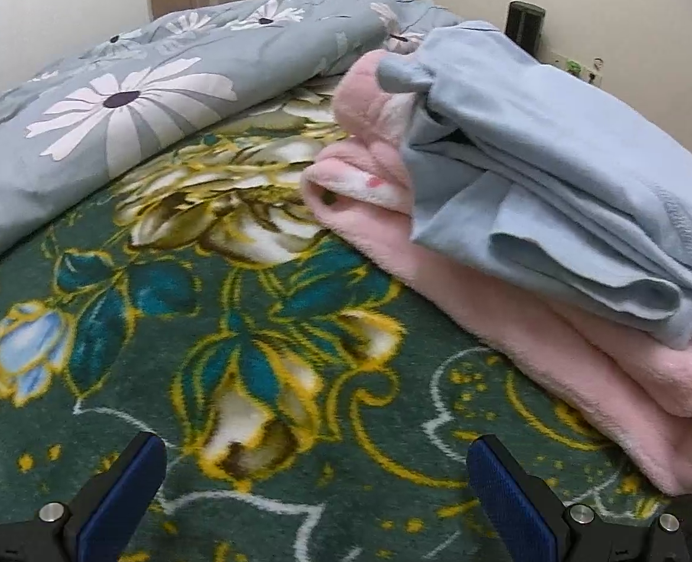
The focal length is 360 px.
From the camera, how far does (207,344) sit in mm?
156

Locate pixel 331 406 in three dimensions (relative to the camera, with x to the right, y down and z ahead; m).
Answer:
(-0.005, 0.051, 0.142)

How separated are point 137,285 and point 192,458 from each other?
0.103m

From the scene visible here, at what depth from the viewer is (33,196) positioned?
0.197 m

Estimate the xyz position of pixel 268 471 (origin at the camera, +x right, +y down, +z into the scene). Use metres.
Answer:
(-0.028, 0.072, 0.122)

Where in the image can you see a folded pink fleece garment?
[603, 349]

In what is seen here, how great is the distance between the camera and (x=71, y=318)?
0.158 metres

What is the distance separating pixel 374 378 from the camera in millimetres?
152

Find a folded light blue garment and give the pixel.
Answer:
(543,172)

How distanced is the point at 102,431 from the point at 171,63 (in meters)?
0.364

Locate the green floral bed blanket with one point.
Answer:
(201, 338)

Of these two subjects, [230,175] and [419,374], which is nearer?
[419,374]

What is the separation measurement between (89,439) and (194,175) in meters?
0.193

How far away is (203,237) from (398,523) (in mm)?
180

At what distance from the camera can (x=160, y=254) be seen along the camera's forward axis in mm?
192

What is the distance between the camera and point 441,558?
10.2 cm

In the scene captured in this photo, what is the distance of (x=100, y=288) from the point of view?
0.173 meters

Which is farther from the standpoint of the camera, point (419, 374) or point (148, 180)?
point (148, 180)

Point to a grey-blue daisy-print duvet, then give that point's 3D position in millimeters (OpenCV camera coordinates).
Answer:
[83, 125], at (-227, -149, 240)

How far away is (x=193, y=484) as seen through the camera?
0.373 ft

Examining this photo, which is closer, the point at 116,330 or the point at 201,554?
the point at 201,554
